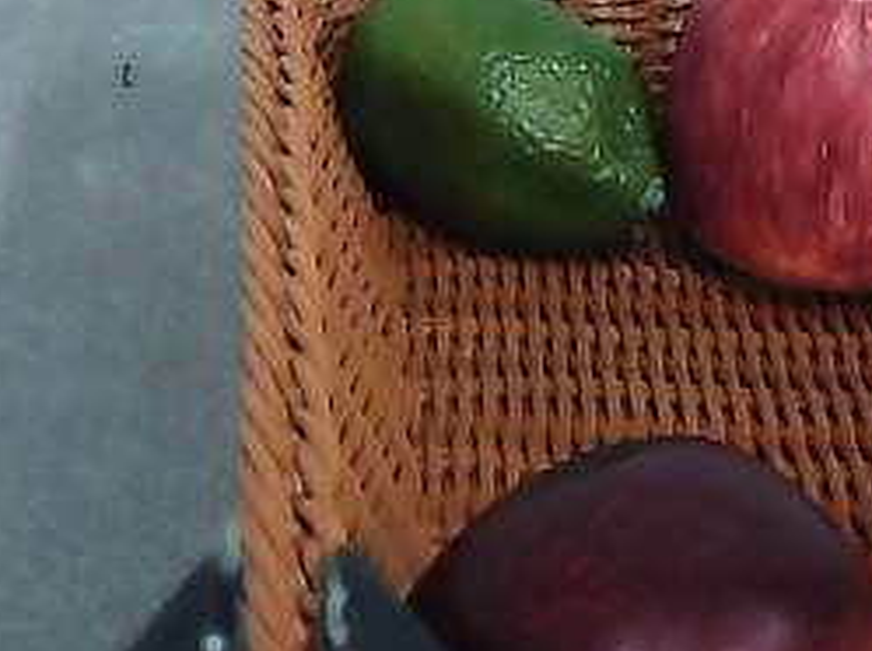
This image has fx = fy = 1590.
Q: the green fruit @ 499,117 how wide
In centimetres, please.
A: ~5.7 centimetres.
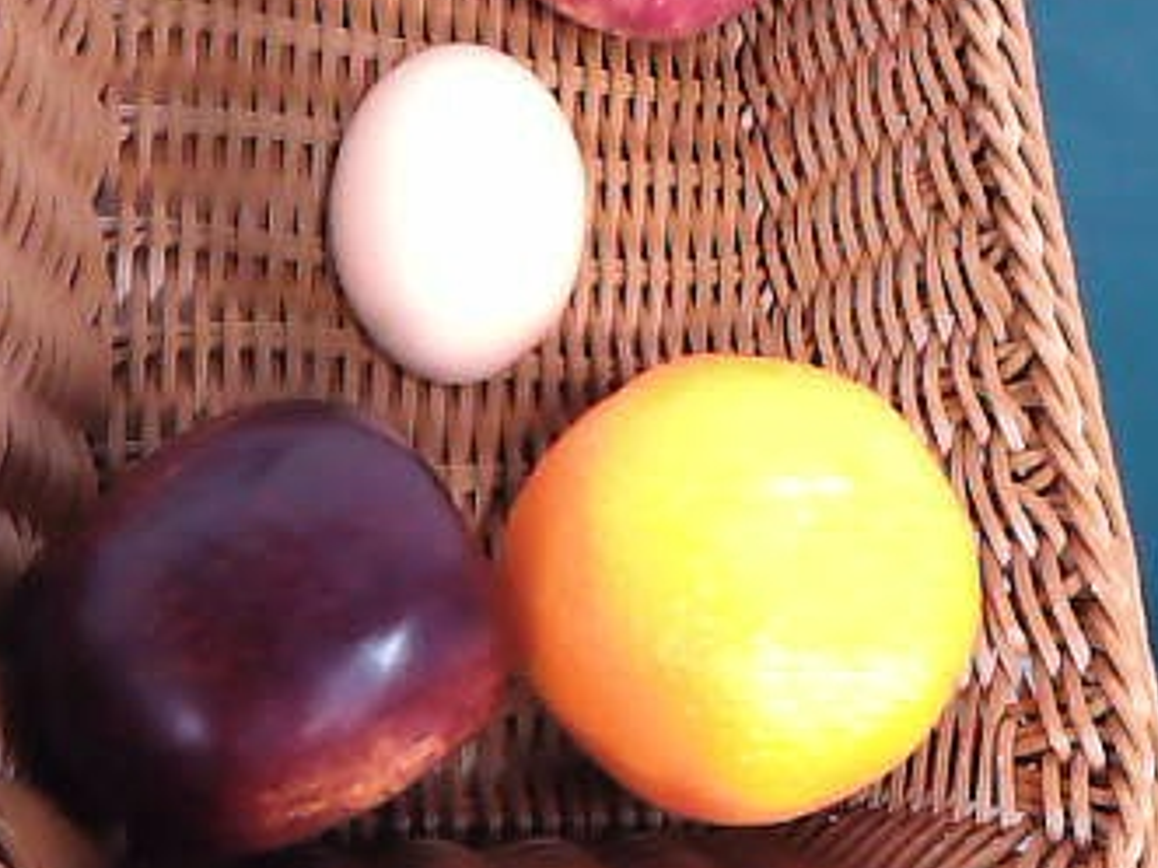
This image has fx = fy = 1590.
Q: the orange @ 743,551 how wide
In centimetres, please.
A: ~7.4 centimetres.
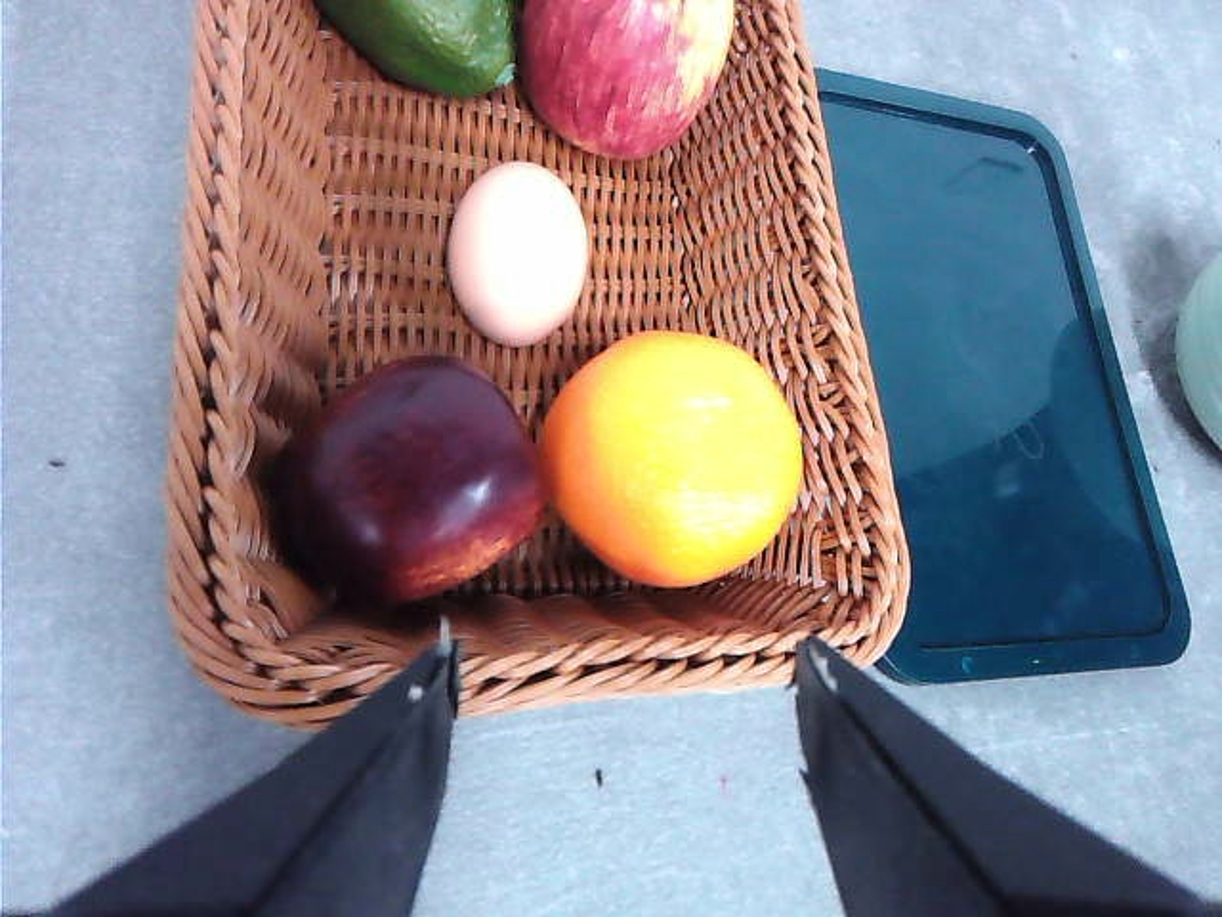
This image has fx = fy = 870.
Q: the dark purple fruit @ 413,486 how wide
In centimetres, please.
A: ~6.5 centimetres.
